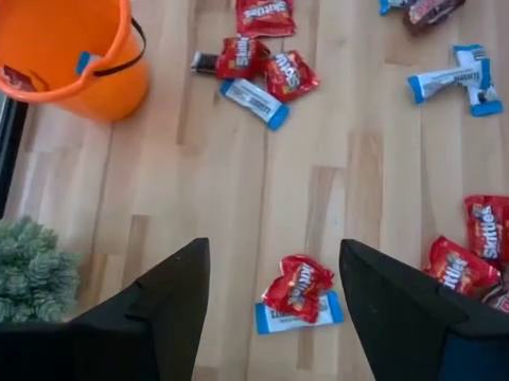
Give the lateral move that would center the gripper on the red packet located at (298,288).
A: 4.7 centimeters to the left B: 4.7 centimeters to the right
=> B
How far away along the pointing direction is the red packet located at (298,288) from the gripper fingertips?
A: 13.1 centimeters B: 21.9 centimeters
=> B
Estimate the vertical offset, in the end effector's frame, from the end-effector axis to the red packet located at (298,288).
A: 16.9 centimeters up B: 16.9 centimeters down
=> B
